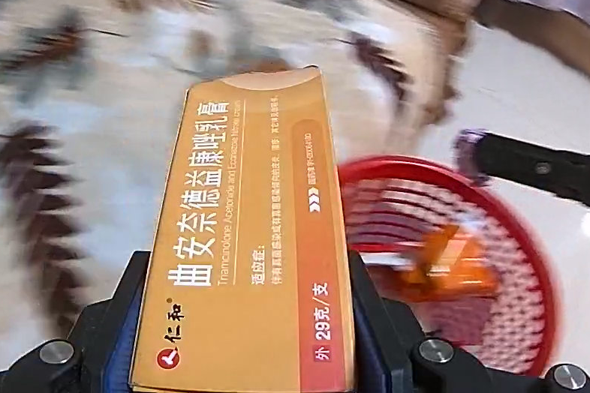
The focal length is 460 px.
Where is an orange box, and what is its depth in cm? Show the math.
Position in the image: (250, 244)
Edge pixels: (154, 245), (344, 242)
Span in the image = sqrt((344 - 154)^2 + (245 - 242)^2) = 190 px
Actual span ≈ 4.5 cm
Depth = focal length * actual span / span in the image = 460 * 4.5 / 190 = 10.9 cm
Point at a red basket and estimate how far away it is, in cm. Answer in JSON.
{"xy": [520, 244], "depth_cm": 31.0}
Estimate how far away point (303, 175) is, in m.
0.120
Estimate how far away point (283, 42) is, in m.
0.468
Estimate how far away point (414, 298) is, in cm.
31.2
